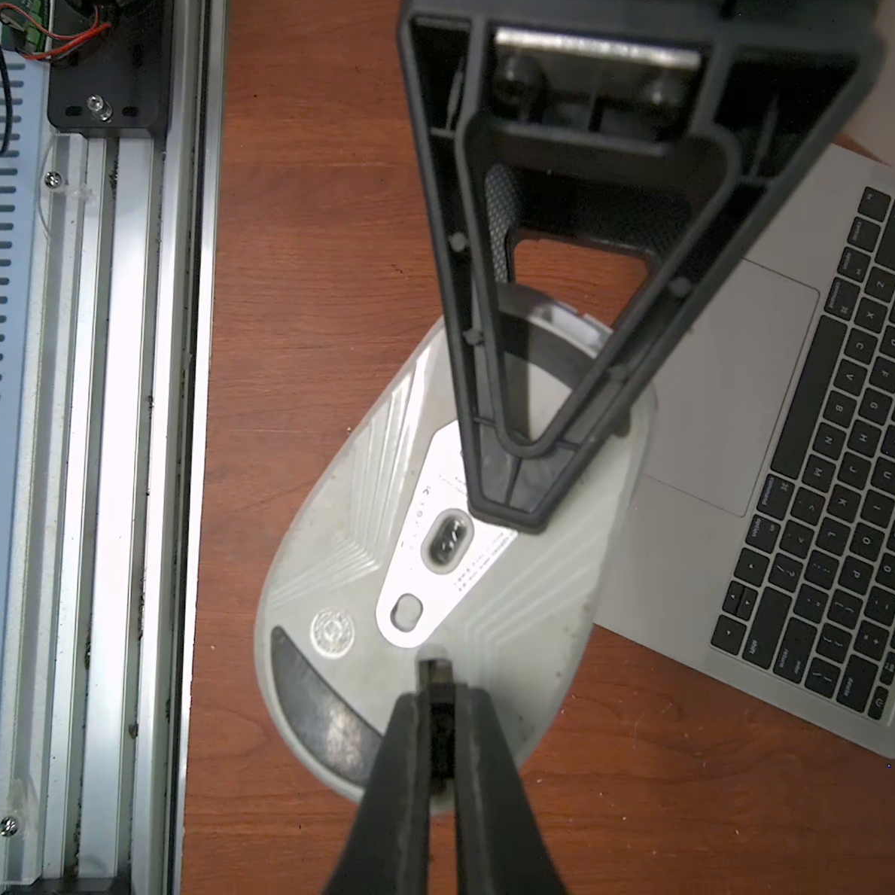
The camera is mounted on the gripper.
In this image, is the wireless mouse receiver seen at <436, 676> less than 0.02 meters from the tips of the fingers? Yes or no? Yes.
